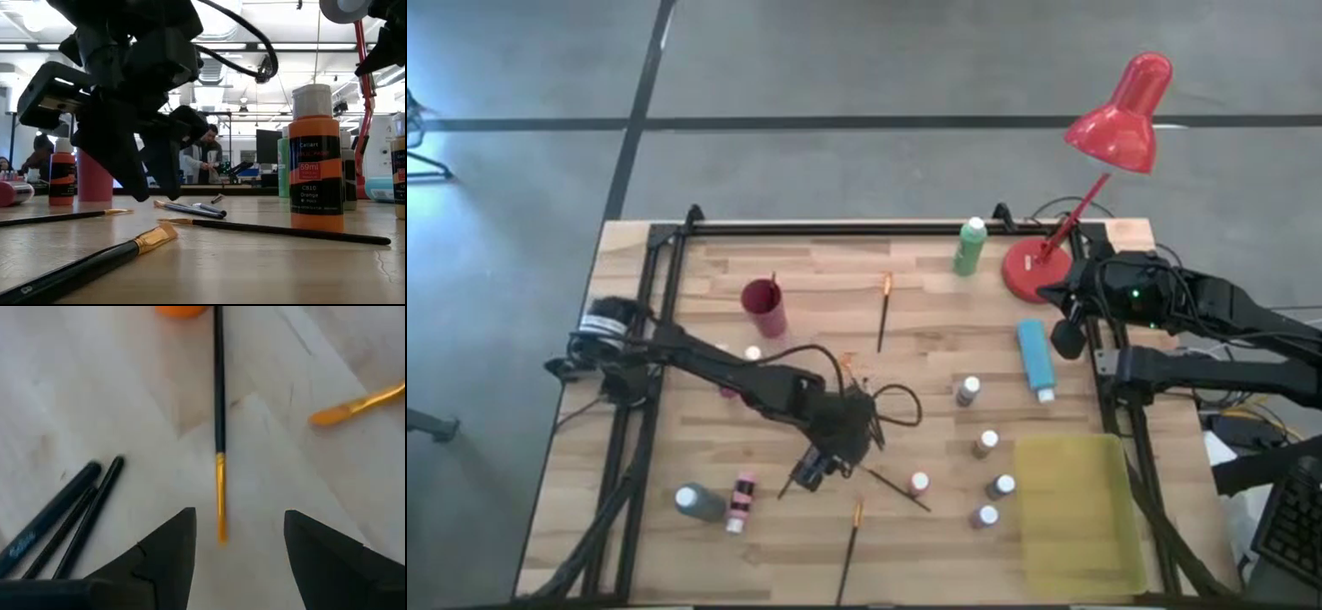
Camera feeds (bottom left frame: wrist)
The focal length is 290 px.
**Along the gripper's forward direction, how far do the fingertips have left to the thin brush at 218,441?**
3 centimeters

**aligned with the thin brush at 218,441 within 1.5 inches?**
Yep

